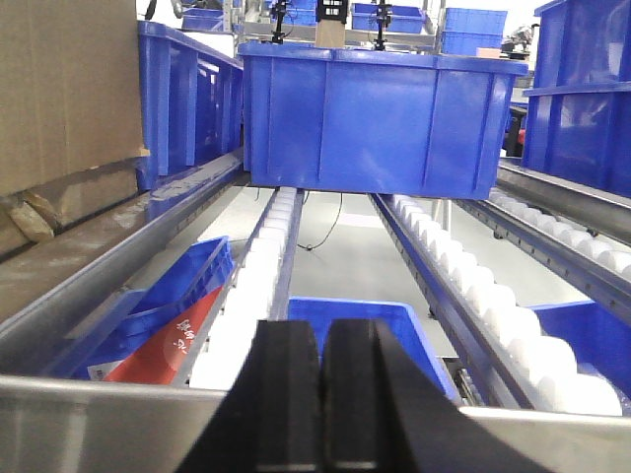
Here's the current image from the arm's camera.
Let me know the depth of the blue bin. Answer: 24.2 in
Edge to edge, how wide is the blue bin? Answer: 7.2 in
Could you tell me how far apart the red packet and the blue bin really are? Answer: 19.8 in
